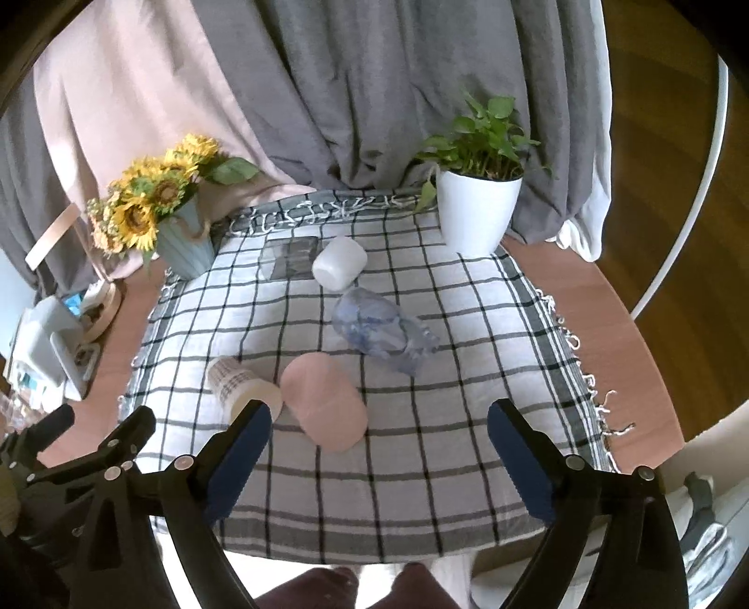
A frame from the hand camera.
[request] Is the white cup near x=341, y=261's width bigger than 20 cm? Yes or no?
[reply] no
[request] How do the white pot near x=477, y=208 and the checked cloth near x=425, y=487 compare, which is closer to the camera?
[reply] the checked cloth
